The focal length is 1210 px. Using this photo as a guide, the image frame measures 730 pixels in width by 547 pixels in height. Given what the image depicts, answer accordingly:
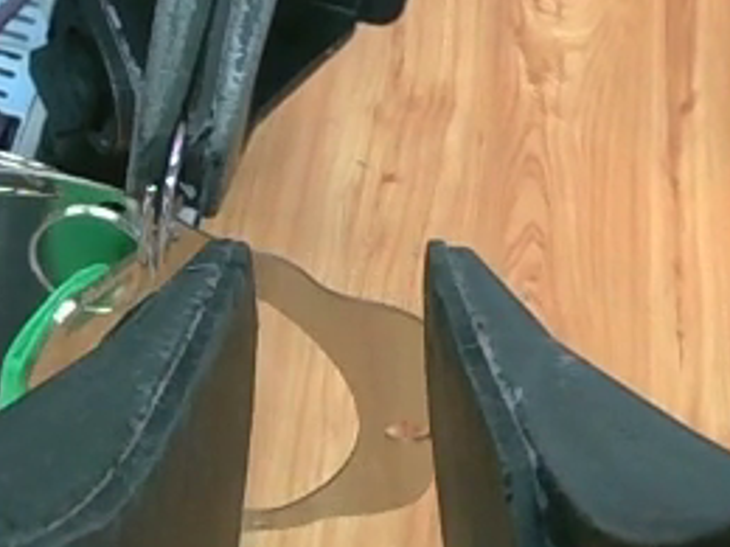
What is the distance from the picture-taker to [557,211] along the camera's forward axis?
2.091 feet

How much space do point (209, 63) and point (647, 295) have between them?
1.611ft

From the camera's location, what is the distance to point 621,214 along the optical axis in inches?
25.56

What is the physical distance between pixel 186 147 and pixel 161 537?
0.089m

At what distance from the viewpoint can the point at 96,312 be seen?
173 millimetres

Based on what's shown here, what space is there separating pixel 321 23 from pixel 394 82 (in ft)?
1.398

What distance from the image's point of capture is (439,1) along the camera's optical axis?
2.234ft

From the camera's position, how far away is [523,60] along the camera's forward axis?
0.678 metres

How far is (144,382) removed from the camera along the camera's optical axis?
10.2 cm

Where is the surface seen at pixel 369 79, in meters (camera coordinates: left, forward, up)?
(-0.002, 0.642, 0.105)

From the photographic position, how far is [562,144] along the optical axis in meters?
0.660

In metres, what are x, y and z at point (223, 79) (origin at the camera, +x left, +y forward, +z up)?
(0.020, 0.169, 0.028)

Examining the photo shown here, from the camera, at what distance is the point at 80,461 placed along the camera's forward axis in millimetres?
86

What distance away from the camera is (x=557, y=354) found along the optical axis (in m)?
0.107

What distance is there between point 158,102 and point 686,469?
4.22 inches

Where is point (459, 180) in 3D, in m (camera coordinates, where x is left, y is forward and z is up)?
(-0.049, 0.630, 0.049)
